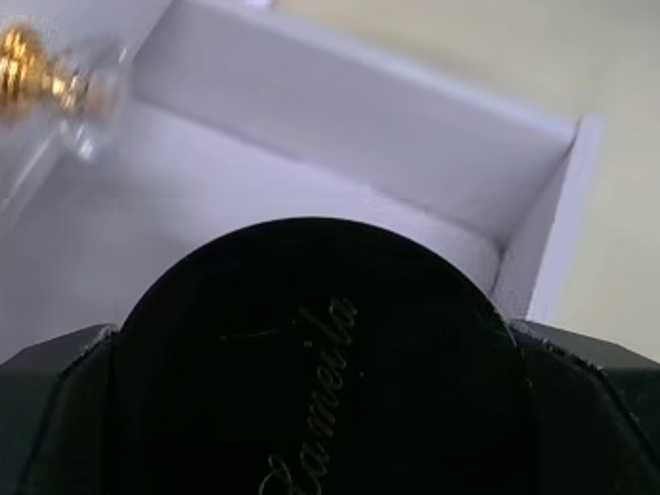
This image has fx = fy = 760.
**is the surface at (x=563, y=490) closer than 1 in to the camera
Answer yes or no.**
No

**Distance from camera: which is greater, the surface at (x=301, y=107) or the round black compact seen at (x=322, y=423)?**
The surface at (x=301, y=107)

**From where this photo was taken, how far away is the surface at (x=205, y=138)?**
199 mm

